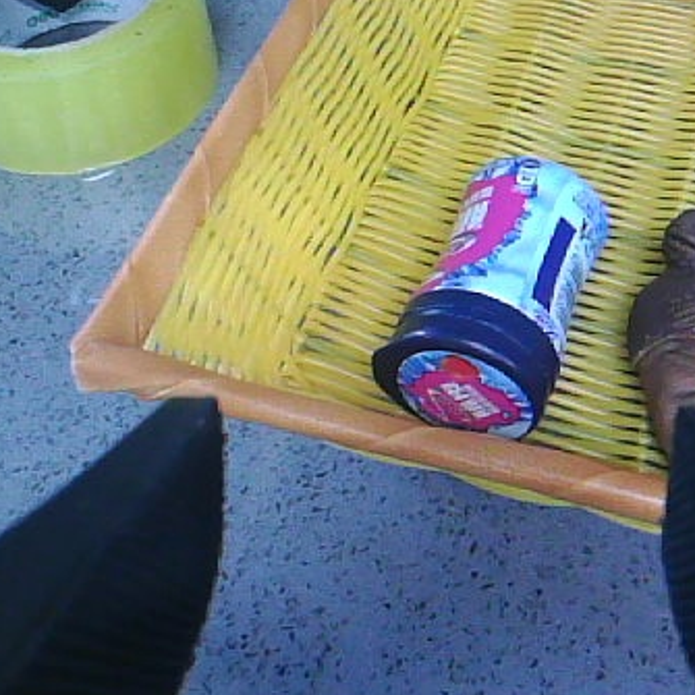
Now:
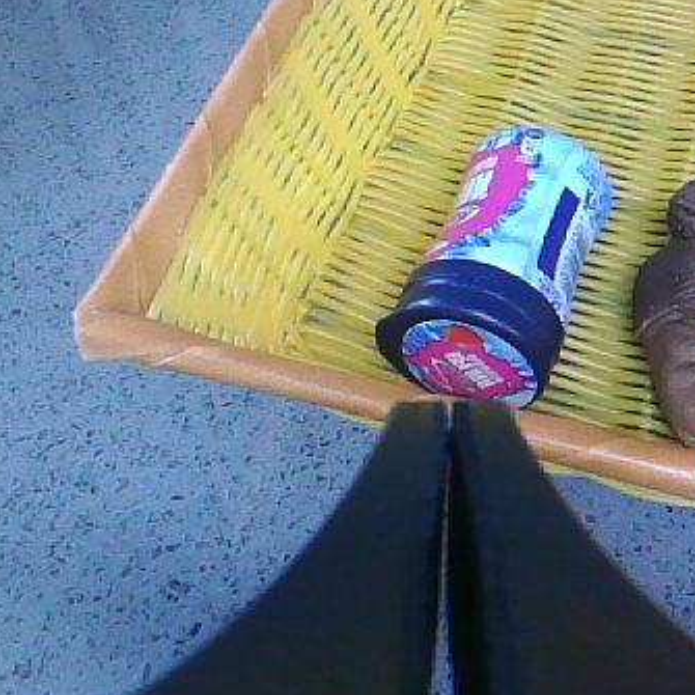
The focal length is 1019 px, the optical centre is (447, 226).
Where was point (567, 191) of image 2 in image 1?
[563, 221]
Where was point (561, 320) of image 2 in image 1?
[556, 350]
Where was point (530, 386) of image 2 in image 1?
[525, 417]
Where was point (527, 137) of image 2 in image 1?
[524, 167]
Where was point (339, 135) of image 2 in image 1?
[336, 165]
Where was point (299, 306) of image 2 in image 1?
[296, 335]
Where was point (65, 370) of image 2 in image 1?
[62, 400]
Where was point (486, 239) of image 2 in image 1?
[482, 269]
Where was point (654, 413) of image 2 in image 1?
[650, 444]
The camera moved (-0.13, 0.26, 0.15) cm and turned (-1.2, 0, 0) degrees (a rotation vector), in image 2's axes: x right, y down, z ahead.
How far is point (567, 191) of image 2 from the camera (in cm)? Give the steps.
In image 1: (563, 221)
Lens distortion: small
Corrected for the turn = (563, 221) rotated by (1.2, 0, 0) degrees = (563, 200)
Disparity in y = 200 - 191 = 9 px, too small to triangulate
Estimated depth: about 30.3 cm
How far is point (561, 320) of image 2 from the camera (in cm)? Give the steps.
In image 1: (556, 350)
Lens distortion: small
Corrected for the turn = (556, 350) rotated by (1.2, 0, 0) degrees = (556, 328)
Disparity in y = 328 - 320 = 8 px, too small to triangulate
Estimated depth: about 28.1 cm
